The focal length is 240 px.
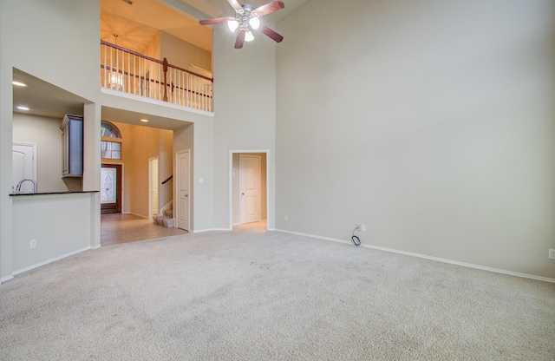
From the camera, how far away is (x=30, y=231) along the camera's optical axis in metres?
3.27

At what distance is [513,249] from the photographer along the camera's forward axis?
308 cm

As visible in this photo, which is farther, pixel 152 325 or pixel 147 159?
pixel 147 159

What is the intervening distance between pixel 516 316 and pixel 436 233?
1.59m

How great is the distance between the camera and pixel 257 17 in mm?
3535

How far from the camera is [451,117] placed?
349cm

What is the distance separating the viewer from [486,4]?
324 cm

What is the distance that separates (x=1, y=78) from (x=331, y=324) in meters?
4.39

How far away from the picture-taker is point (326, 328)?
6.24 ft

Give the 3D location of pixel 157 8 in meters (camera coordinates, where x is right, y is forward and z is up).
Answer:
(-3.24, 6.40, 4.64)

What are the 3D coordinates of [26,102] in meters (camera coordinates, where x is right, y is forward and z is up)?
(-4.56, 4.31, 1.41)

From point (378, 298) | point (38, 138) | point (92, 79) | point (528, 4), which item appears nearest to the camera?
point (378, 298)

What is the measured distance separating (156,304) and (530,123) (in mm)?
4788

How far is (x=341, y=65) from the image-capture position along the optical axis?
472 cm

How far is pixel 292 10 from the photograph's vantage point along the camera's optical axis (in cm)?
561

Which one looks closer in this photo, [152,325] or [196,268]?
[152,325]

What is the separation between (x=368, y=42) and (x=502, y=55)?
1.98 m

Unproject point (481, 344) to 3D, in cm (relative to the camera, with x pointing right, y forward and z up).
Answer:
(150, 174, -120)

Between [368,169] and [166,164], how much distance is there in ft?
19.9

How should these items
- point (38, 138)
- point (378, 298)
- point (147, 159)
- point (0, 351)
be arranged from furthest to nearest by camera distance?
1. point (147, 159)
2. point (38, 138)
3. point (378, 298)
4. point (0, 351)

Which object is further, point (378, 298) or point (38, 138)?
point (38, 138)

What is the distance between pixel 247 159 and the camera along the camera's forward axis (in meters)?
7.02

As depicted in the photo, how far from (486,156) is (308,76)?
11.8ft
